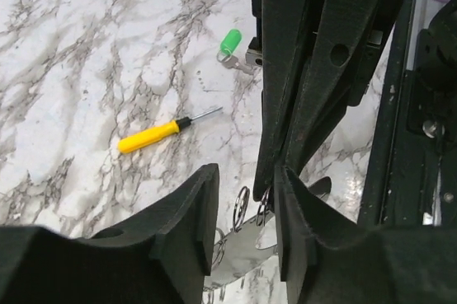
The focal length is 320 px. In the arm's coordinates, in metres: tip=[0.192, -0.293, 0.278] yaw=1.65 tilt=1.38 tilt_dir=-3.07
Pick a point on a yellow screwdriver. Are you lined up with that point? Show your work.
Yellow screwdriver: at (154, 134)
Spot straight below the gripper: (252, 256)
Offset right in the picture ~ -0.131 m
Offset up in the picture ~ 0.150 m
Picture right, in the arm's axes = (cos(yaw), sin(yaw)) = (cos(1.65), sin(1.65)) = (-0.079, 0.997)
Picture up, in the arm's axes = (-sin(yaw), cos(yaw)) = (-0.997, -0.079)
Move = offset right * picture right + offset up * picture up = -0.131 * (-0.079, 0.997) + 0.150 * (-0.997, -0.079) = (-0.139, -0.142) m
Target = tip + move = (0.192, -0.293) + (-0.139, -0.142) = (0.053, -0.435) m
Distance to move = sqrt((-0.139)**2 + (-0.142)**2) = 0.199 m
Lined up (within 0.02 m)? 0.199 >= 0.02, so no
